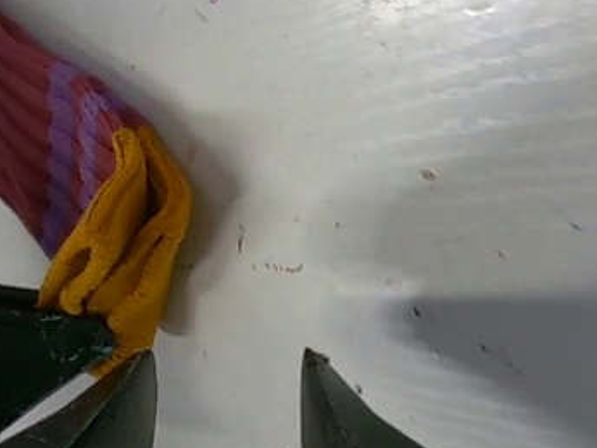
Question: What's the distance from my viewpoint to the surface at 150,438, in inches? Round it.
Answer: 6 in from the camera.

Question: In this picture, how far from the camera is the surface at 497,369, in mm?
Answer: It's roughly 141 mm from the lens.

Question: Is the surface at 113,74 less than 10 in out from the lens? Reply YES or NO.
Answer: YES

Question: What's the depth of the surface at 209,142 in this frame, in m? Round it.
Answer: 0.18 m.

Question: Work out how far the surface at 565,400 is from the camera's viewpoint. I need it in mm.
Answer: It's roughly 132 mm from the lens.

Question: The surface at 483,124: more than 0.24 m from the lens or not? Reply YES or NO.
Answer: NO

